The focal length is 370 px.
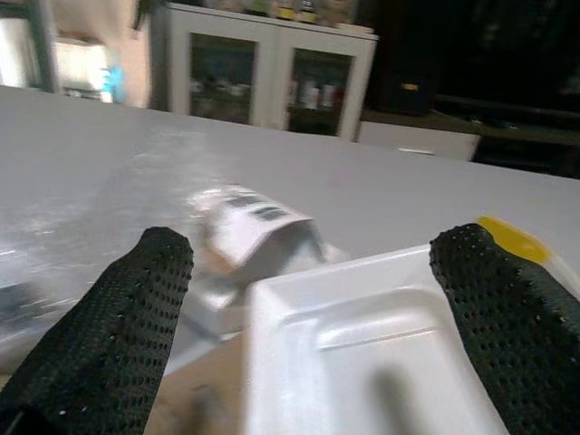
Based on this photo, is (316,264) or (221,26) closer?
(316,264)

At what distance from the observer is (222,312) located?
175 millimetres

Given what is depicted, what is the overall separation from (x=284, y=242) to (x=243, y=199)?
36 millimetres

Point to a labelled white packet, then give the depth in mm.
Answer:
(255, 227), 196 mm

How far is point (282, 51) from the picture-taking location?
113.5 centimetres

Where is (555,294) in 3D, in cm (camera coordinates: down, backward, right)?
(1.5, -6.6, 4.9)

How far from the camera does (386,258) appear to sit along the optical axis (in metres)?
0.165

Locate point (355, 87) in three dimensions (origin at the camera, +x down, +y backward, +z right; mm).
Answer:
(-415, -1206, 221)

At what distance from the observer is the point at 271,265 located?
0.650ft

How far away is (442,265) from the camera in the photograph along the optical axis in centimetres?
9.9

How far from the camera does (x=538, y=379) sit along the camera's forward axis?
6.4cm

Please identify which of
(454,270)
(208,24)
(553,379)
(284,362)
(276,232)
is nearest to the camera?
(553,379)

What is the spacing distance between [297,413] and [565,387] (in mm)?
85

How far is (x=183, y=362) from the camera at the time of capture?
162mm

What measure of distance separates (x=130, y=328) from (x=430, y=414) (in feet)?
0.363

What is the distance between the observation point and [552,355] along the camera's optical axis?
6.1 cm

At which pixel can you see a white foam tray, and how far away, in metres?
(362,344), 0.152 metres

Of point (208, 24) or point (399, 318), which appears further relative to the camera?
point (208, 24)

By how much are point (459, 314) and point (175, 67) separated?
3.967ft
